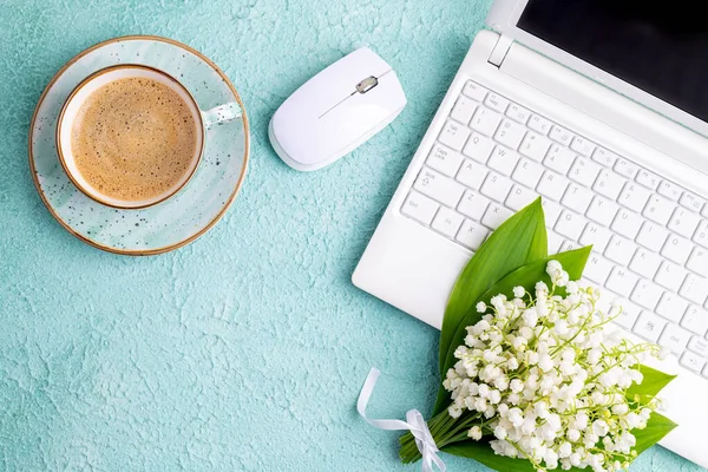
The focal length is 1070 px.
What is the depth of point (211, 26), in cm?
72.0
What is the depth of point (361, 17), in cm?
72.8
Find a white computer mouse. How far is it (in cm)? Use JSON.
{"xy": [336, 111], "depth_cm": 69.2}
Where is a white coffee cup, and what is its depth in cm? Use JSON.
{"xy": [125, 73], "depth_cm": 67.3}
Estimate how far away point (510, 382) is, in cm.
64.4
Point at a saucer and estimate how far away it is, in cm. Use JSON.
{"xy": [162, 215], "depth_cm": 69.7}
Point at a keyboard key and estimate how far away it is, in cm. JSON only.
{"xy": [439, 187], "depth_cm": 70.3}
